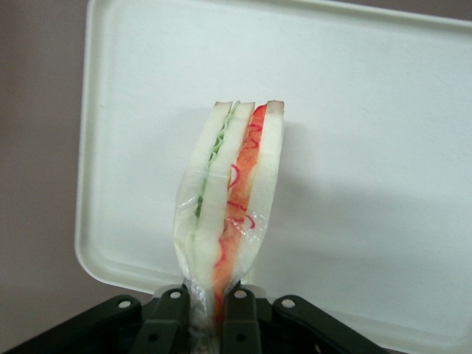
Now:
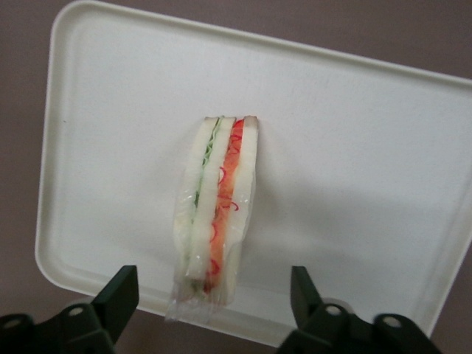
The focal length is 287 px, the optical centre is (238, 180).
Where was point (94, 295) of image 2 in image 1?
[139, 290]
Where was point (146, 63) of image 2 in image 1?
[189, 39]
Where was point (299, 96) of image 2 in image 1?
[358, 65]
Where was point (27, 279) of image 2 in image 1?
[67, 276]
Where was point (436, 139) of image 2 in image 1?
out of view
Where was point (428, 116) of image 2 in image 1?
out of view
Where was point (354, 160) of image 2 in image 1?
[419, 132]
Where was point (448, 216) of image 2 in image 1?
out of view
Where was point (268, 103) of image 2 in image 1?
[323, 75]
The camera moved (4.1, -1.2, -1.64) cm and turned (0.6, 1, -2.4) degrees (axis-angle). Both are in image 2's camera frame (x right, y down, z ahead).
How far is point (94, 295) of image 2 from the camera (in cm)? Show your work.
In image 1: (139, 290)
Lens distortion: small
Without the rotation = (139, 290) rotated by (-0.6, -1, 2.4) degrees = (128, 290)
Parallax in x = 128 - 94 = 34 px
Pixels from centre = 128 - 238 = -110 px
Depth = (focal length * move right - pixels from centre * move ahead) / parallax = (287 * 4.1 - (-110) * (-1.64)) / 34 = (1176.7 - 180.4) / 34 = 996.3 / 34 = 29.3 cm
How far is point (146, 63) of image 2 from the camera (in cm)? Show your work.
In image 1: (189, 39)
Lens distortion: small
Without the rotation = (189, 39) rotated by (-0.6, -1, 2.4) degrees = (190, 40)
Parallax in x = 190 - 146 = 44 px
Pixels from centre = 190 - 238 = -48 px
Depth = (focal length * move right - pixels from centre * move ahead) / parallax = (287 * 4.1 - (-48) * (-1.64)) / 44 = (1176.7 - 78.72) / 44 = 1097.98 / 44 = 25.0 cm
